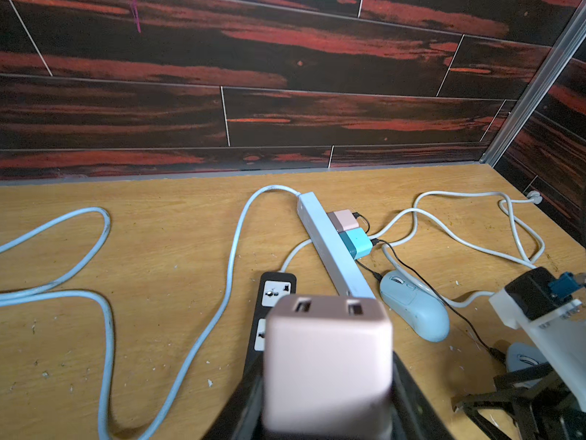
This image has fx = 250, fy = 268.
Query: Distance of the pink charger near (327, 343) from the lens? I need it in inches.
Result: Approximately 2.8 inches.
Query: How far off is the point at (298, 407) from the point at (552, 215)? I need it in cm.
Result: Roughly 77.8 centimetres in a straight line.
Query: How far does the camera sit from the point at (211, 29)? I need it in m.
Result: It's about 0.370 metres away.
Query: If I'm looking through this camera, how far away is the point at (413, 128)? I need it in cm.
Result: 55.1 centimetres.
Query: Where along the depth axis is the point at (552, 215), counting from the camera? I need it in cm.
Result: It's about 52.7 centimetres away.
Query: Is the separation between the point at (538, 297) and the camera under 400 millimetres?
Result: yep
